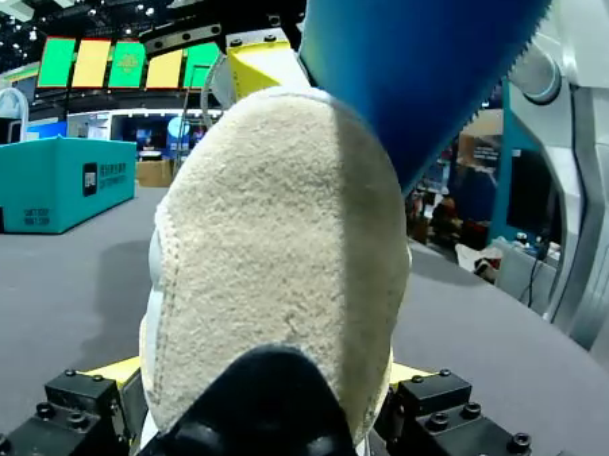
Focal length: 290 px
1. Need depth of the spot at pixel 308,177 from the camera. Report lengths in inches. Return JSON.
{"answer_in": 2.7}
2. Now determine: the spot at pixel 66,207 or the spot at pixel 169,323, which is farther from the camera? Return JSON.
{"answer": "spot at pixel 66,207"}
3. Compute the norm of the vector from the spot at pixel 92,321 to the spot at pixel 308,177. Report lengths in inches. Return JSON.
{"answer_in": 7.0}
